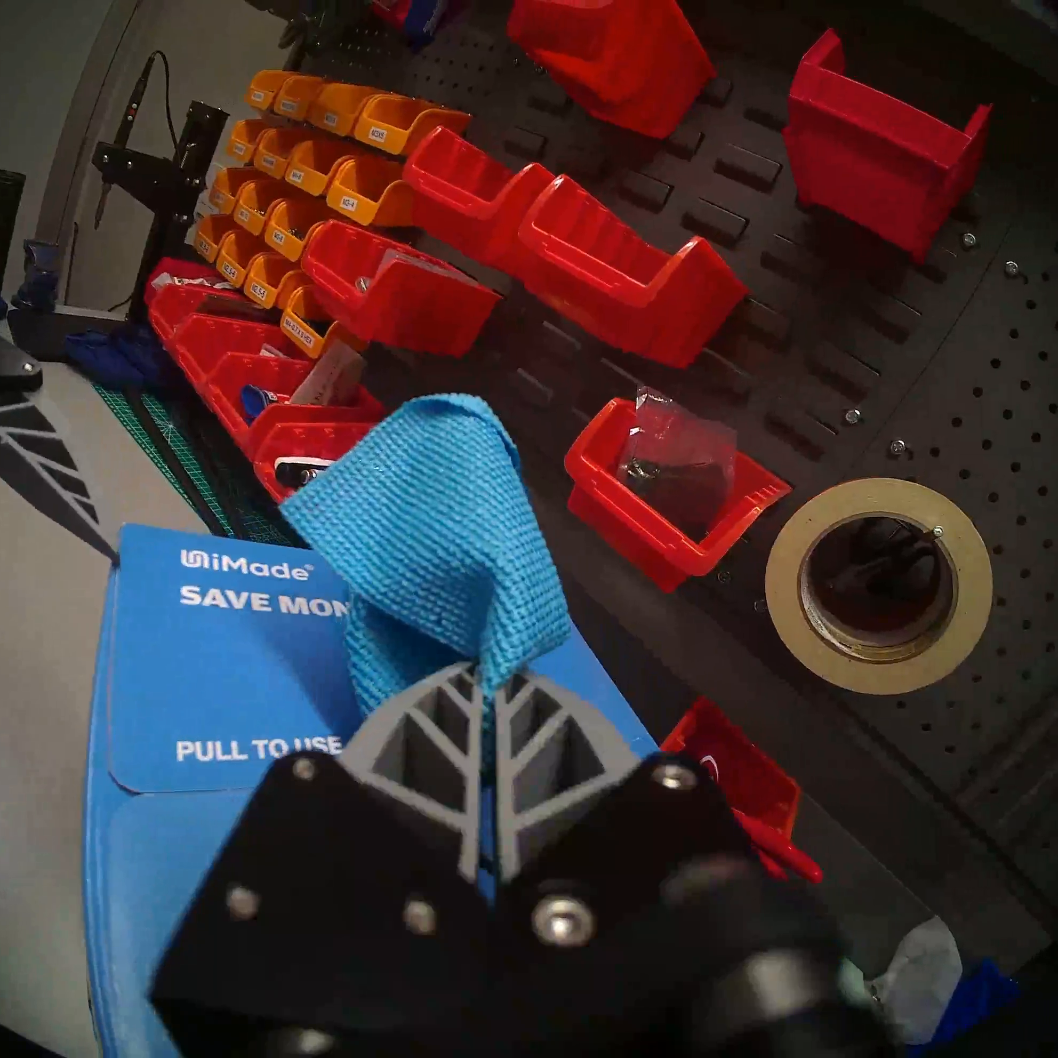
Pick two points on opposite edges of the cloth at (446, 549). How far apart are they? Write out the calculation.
True size: about 4.6 cm
Edges: (350, 589), (533, 515)
Size in pixels = sqrt((533 - 350)^2 + (589 - 515)^2) = 197 px
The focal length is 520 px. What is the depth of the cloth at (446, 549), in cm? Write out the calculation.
Distance = focal length * true size / size in pixels = 520 * 4.6 / 197 = 12.1 cm
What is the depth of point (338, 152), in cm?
57.3
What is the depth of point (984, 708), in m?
0.299
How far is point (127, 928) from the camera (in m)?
0.073
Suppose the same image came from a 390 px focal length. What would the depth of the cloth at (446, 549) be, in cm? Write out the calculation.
Distance = focal length * true size / size in pixels = 390 * 4.6 / 197 = 9.1 cm
